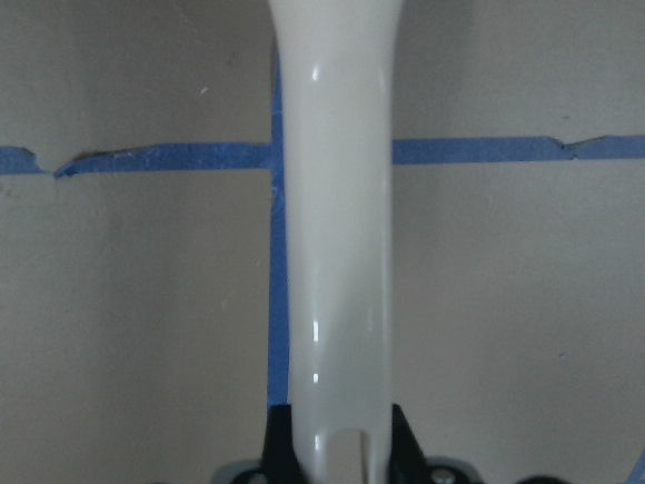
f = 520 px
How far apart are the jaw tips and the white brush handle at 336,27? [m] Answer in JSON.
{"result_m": 0.117}
